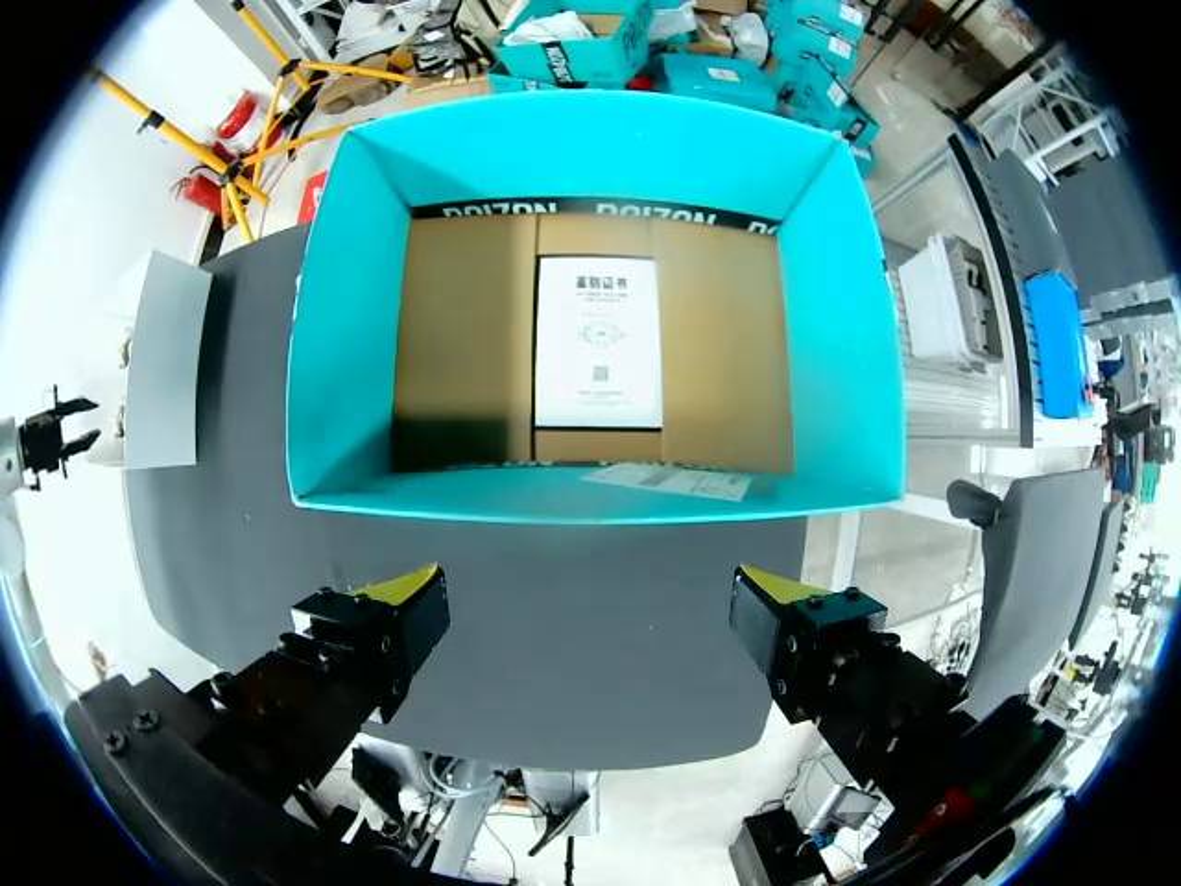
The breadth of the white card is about 11 cm.
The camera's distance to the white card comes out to 35 cm.
